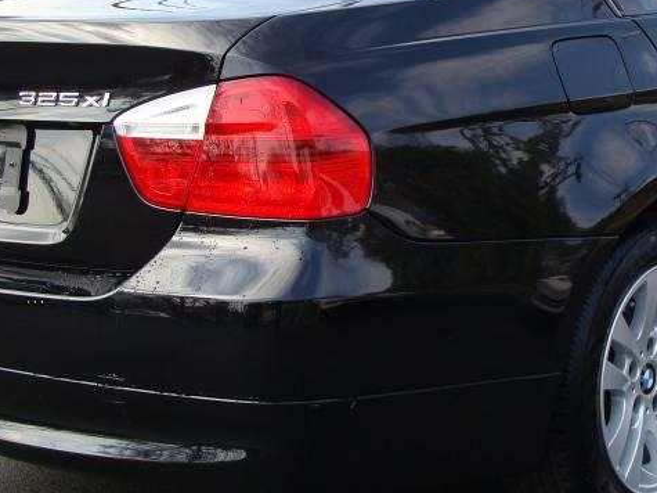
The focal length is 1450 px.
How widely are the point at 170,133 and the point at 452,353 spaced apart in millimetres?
689

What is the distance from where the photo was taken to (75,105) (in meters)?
2.86

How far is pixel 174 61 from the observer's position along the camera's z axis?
9.05 ft

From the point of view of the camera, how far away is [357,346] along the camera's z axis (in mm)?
2718

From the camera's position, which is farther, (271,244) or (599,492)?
(599,492)

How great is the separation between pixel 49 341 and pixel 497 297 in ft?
2.86

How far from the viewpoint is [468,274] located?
9.29ft

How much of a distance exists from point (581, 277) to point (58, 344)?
3.47 ft

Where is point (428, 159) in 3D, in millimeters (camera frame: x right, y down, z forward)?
(191, -166, 2786)

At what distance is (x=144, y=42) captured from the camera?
9.20ft

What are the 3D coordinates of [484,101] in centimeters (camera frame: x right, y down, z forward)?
(31, -29, 289)

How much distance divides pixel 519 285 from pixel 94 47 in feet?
3.14

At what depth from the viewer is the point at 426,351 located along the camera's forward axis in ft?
9.20

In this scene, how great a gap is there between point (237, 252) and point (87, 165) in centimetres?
37

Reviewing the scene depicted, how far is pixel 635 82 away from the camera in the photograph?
3183 millimetres

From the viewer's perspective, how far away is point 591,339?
306 centimetres

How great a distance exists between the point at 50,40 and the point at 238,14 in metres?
0.38

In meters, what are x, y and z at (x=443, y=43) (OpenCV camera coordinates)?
(0.23, -0.41, 2.91)

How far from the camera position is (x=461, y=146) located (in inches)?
112
